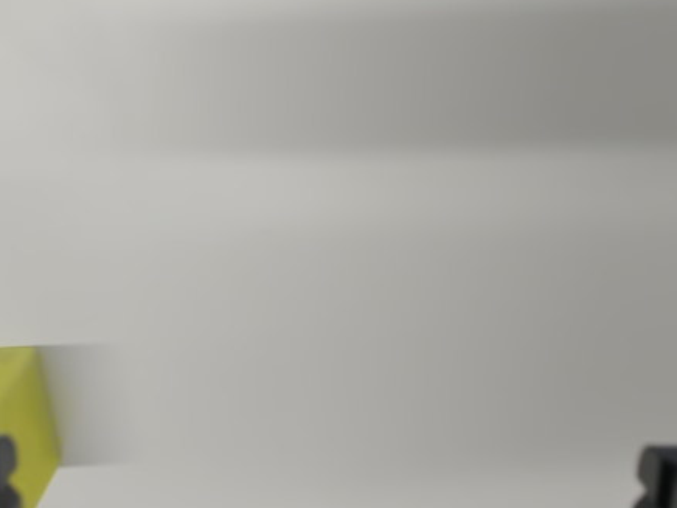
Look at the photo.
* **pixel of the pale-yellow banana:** not in this picture
* **lens-to-pale grey tabletop at column 415, row 344 distance (meters):** 0.307
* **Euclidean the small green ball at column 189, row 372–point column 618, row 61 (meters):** not found
* **point column 16, row 146 z distance from camera (meters):** 0.279
